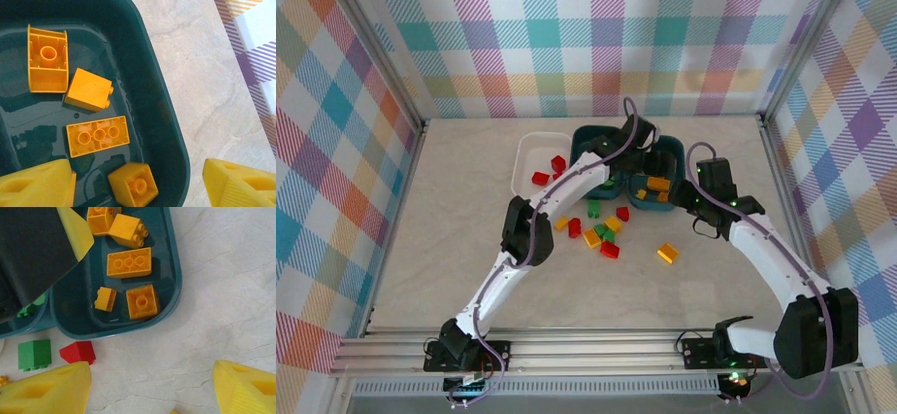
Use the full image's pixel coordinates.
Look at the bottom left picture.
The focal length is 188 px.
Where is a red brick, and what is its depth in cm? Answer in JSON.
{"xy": [77, 351], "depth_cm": 24.5}
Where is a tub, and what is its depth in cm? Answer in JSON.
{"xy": [171, 280], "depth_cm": 24.8}
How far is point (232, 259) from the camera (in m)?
0.230
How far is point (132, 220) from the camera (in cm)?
24.8
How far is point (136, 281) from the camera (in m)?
0.266
